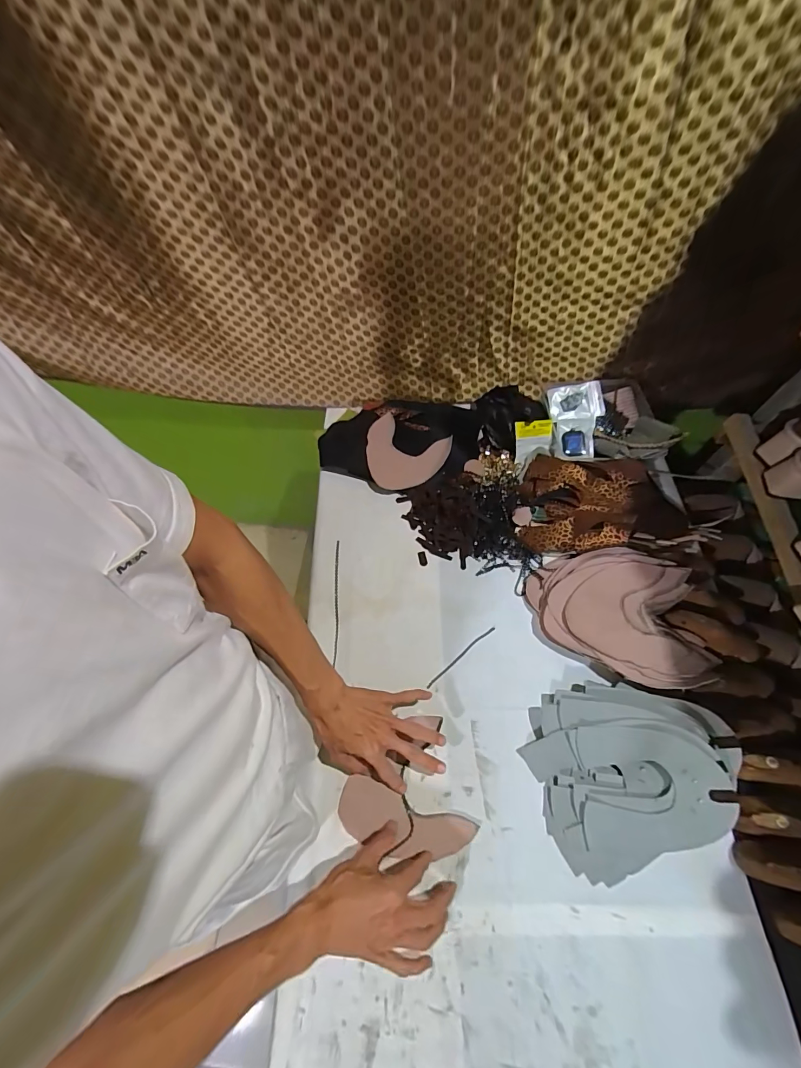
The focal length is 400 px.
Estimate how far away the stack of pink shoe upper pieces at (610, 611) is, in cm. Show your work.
Endpoints: (523, 596), (720, 661)
Actual size ≈ 32.9 cm
Apparent size = √((720 - 523)² + (661 - 596)²) = 207 px
Distance = focal length · actual size / apparent size = 400 · 32.9 / 207 = 63.6 cm
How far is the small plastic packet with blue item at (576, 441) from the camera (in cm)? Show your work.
Endpoints: (573, 417), (573, 461)
Actual size ≈ 8.4 cm
Apparent size = 461 - 417 = 44 px
Distance = focal length · actual size / apparent size = 400 · 8.4 / 44 = 76.4 cm
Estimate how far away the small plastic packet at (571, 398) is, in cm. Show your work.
Endpoints: (546, 401), (604, 401)
Actual size ≈ 11.4 cm
Apparent size = 604 - 546 = 58 px
Distance = focal length · actual size / apparent size = 400 · 11.4 / 58 = 78.6 cm
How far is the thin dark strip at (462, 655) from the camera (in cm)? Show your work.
Endpoints: (426, 688), (493, 626)
Actual size ≈ 14.4 cm
Apparent size = √((493 - 426)² + (688 - 626)²) = 91 px
Distance = focal length · actual size / apparent size = 400 · 14.4 / 91 = 63.3 cm
